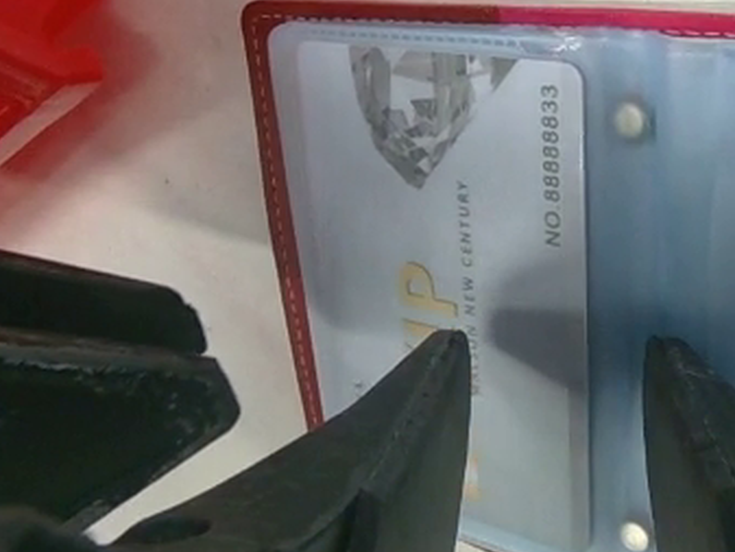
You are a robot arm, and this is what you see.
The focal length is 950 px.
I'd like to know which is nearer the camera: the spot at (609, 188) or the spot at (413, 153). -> the spot at (609, 188)
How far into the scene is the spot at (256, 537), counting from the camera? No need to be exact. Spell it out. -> seven centimetres
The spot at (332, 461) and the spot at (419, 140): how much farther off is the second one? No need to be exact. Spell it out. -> six centimetres
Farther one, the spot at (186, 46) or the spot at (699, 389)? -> the spot at (186, 46)
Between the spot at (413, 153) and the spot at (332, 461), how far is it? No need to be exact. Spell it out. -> seven centimetres
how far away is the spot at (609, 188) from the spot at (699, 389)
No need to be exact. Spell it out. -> three centimetres
